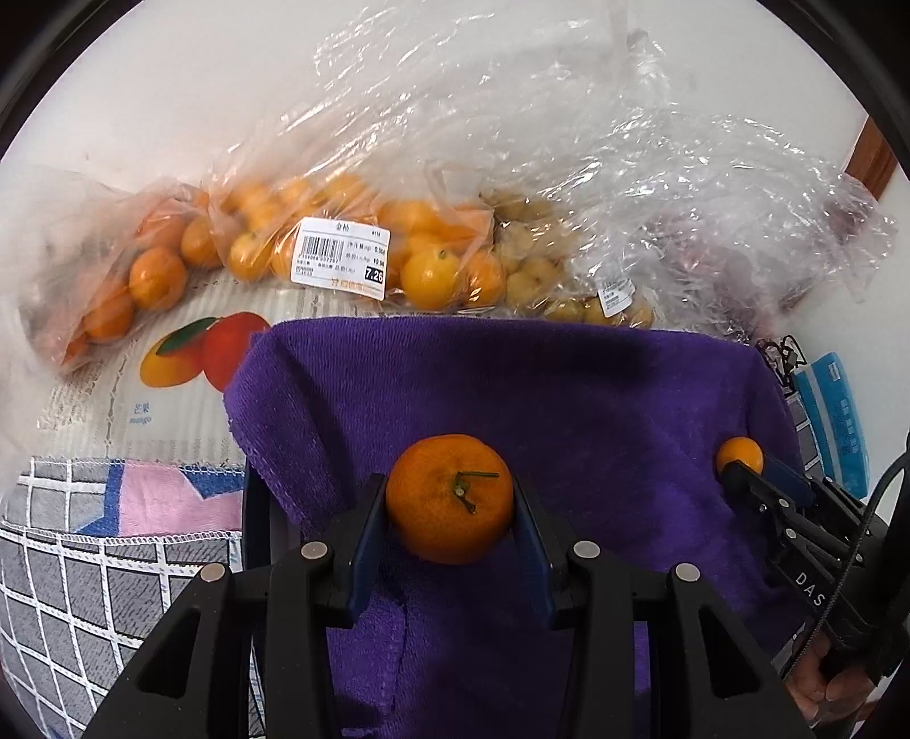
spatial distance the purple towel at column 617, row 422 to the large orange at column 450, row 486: 11.5 cm
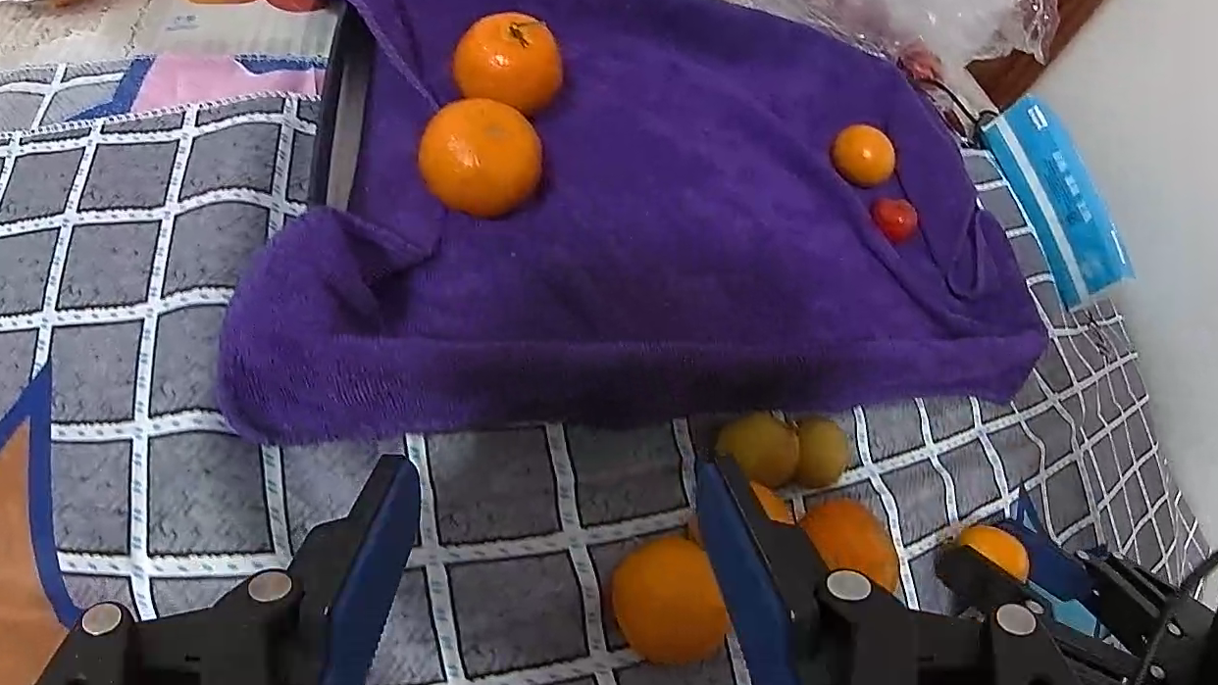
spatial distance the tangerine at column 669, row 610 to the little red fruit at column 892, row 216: 21.7 cm
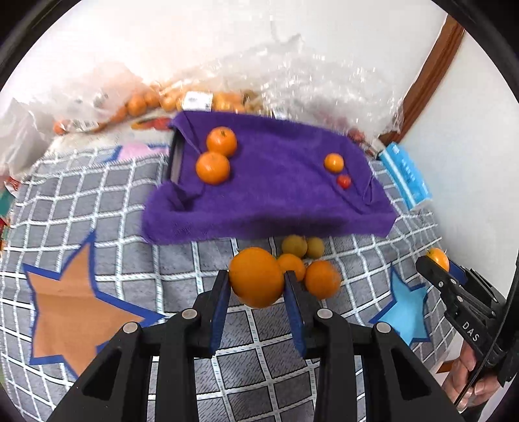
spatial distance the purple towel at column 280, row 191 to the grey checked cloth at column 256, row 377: 22.0 cm
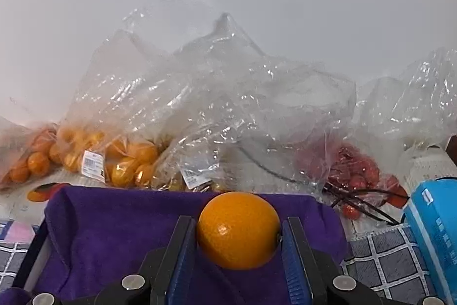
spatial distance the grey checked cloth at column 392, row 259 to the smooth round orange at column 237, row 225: 26.4 cm
